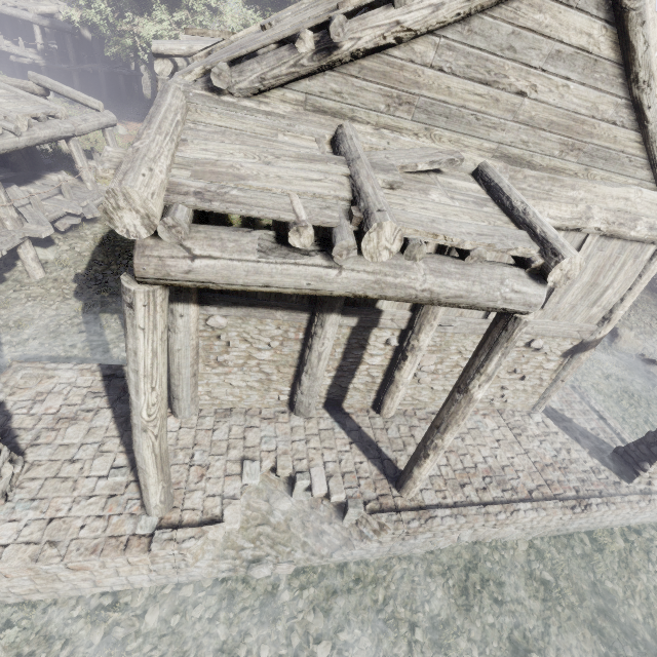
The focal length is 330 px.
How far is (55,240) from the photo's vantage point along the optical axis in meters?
11.8

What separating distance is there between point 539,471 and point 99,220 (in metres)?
17.0

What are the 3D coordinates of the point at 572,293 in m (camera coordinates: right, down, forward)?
(5.24, -0.76, 7.07)

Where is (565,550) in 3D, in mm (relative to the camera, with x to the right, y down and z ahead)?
(5442, 5111, 7555)

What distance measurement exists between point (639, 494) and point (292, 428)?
338 inches

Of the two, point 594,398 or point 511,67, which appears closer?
point 511,67

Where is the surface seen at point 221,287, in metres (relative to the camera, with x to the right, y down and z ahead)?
(-1.05, -0.40, 3.21)

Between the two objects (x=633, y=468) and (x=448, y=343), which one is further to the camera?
(x=633, y=468)

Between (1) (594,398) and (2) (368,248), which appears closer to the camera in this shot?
(2) (368,248)

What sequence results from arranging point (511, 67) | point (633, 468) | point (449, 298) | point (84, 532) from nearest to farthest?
point (449, 298)
point (511, 67)
point (84, 532)
point (633, 468)

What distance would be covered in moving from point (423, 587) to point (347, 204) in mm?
7336

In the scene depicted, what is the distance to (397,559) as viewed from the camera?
6.84 m

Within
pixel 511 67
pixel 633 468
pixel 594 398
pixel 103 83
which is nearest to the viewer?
pixel 511 67

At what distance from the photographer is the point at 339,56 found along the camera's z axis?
3.92 meters

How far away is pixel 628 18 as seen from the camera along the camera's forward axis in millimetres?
3990

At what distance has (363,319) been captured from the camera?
6520mm

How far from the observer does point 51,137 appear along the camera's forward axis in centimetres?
1079

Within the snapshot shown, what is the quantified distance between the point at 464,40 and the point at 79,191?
14.3m

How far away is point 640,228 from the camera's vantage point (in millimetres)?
6191

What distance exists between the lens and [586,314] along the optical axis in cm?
761

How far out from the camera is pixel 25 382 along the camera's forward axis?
6895 millimetres

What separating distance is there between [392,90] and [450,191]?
1.52 m

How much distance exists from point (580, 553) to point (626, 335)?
394 inches
